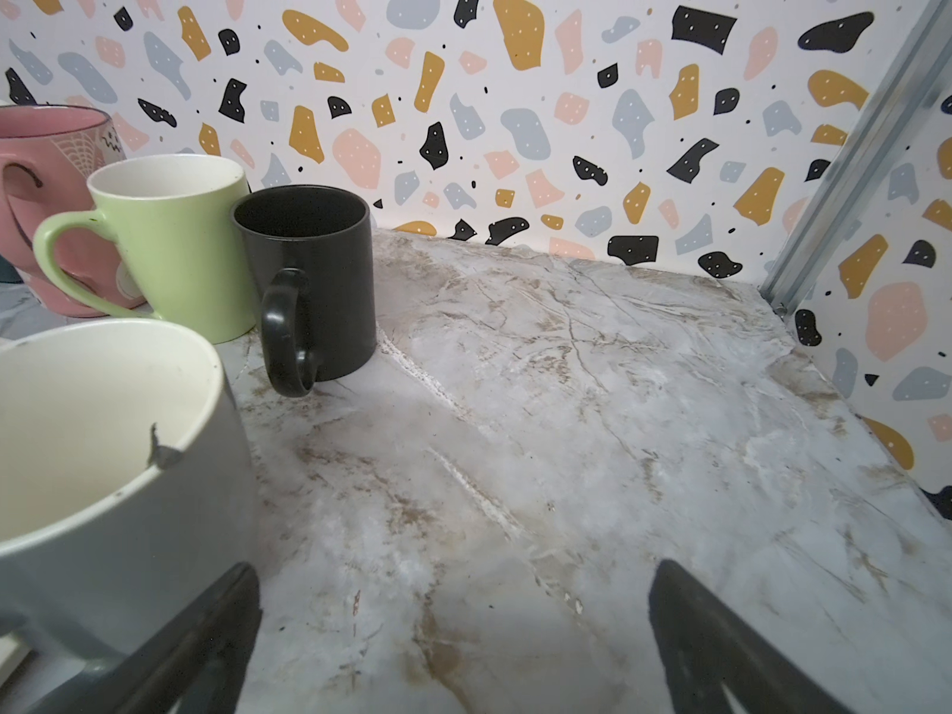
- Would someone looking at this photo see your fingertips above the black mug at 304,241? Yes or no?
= no
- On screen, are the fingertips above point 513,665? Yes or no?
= yes
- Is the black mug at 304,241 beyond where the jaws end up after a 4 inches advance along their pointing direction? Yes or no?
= yes
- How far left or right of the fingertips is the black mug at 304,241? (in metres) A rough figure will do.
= 0.08 left
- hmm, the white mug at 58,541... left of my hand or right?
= left
